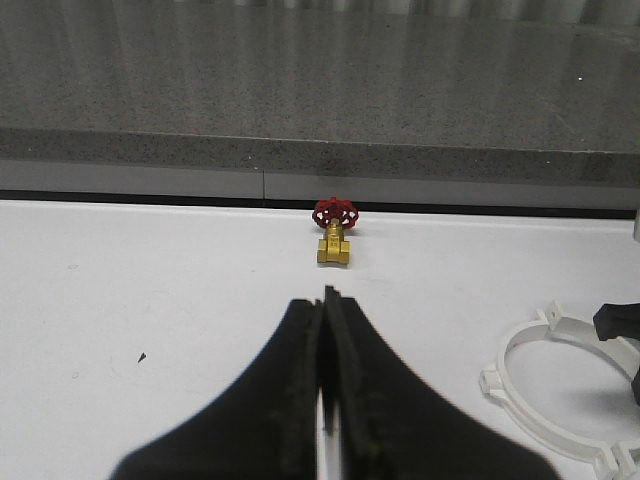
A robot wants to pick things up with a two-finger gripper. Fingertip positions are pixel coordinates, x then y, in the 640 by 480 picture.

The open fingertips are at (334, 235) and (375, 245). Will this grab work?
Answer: No

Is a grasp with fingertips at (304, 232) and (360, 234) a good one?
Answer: Yes

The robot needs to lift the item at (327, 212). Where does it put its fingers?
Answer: [[314, 236], [354, 240]]

